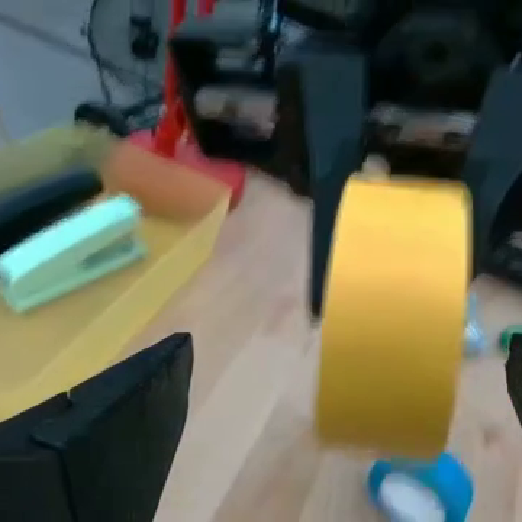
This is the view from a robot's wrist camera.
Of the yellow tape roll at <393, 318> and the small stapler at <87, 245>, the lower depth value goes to the yellow tape roll.
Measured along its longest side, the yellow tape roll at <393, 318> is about 6 cm.
